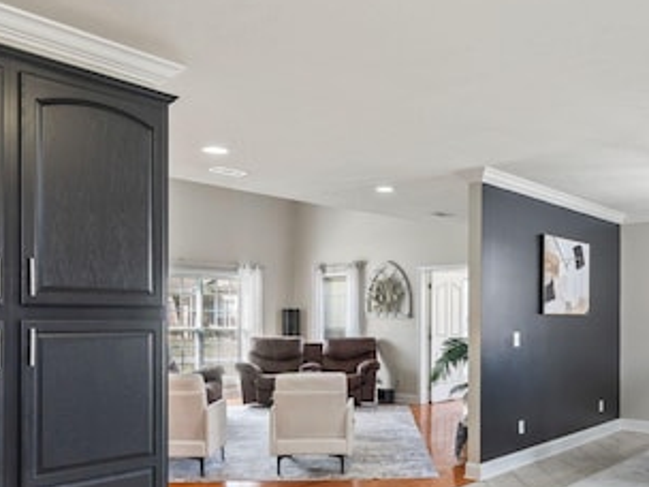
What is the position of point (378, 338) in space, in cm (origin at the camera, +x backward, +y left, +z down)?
(-982, -89, 151)

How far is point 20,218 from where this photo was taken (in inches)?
96.4

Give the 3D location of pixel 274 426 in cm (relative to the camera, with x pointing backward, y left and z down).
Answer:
(-512, 40, 150)

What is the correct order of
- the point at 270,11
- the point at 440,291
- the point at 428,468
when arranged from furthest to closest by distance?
the point at 440,291
the point at 428,468
the point at 270,11

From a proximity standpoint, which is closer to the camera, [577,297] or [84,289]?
[84,289]

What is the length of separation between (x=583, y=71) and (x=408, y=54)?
0.81m

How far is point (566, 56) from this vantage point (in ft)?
8.73

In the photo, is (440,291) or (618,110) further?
(440,291)

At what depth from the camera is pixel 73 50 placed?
2679 mm

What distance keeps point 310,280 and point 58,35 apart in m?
8.65

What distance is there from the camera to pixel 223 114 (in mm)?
3681

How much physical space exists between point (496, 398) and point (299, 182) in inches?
94.6

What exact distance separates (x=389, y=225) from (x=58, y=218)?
7692 millimetres

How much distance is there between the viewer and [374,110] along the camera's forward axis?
3.50 metres

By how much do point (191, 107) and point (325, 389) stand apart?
2.51m

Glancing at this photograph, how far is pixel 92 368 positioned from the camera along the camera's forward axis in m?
2.55

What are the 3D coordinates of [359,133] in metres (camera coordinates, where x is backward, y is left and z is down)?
(-3.95, -0.24, -0.65)

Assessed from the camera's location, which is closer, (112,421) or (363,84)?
(112,421)

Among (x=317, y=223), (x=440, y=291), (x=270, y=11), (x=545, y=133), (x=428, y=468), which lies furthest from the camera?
(x=317, y=223)

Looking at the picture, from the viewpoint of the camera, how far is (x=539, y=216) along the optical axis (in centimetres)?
543

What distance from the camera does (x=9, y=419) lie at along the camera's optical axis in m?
2.34

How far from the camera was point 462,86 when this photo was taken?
3.09 meters

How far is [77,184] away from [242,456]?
3.86 m
